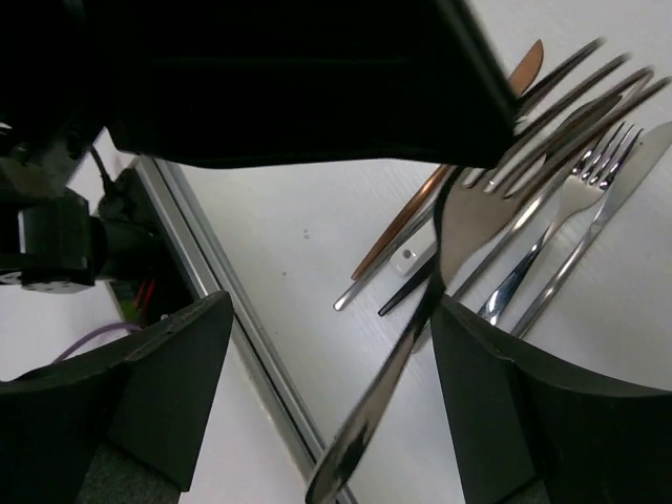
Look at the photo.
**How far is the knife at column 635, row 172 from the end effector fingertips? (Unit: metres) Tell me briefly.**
0.215m away.

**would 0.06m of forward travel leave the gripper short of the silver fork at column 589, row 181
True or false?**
True

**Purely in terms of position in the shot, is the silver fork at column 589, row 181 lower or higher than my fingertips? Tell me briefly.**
In the shot, the silver fork at column 589, row 181 appears higher than the fingertips.

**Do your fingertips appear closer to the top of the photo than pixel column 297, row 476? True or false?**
True.

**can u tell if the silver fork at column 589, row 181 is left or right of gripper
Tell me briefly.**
Going by the photo, right.

